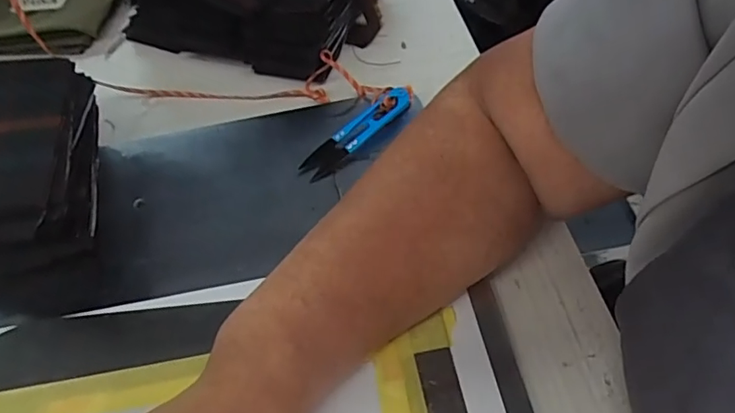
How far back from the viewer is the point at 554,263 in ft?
1.115

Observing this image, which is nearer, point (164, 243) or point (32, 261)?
point (32, 261)

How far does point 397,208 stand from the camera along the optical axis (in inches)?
11.24

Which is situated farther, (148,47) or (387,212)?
(148,47)

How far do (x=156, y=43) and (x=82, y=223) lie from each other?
25.2 centimetres

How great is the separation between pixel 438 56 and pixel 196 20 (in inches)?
8.70

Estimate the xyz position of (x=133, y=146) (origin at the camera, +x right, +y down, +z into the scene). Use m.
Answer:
(-0.189, -0.048, 0.427)

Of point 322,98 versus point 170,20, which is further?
point 170,20

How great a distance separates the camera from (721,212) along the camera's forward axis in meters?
0.191

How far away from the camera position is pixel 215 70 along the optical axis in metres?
0.488

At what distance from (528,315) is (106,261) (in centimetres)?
28.1

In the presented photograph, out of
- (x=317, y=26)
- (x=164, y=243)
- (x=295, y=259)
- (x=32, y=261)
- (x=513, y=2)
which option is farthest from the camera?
(x=513, y=2)

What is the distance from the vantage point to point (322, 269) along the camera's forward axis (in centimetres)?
27.6

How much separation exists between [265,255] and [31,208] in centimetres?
13.8

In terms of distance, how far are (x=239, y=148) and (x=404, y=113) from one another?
0.135 metres

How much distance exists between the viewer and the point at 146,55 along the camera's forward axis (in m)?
0.521

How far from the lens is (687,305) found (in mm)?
202

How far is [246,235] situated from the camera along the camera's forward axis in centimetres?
36.5

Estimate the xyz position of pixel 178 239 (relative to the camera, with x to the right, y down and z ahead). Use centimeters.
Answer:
(-13.1, 2.3, 36.7)

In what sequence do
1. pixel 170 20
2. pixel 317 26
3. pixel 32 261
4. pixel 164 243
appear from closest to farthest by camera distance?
pixel 32 261
pixel 164 243
pixel 317 26
pixel 170 20

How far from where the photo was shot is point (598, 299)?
320 millimetres

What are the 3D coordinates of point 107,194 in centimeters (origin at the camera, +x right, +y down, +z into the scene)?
(-19.2, -0.9, 39.2)

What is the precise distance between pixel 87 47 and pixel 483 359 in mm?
477
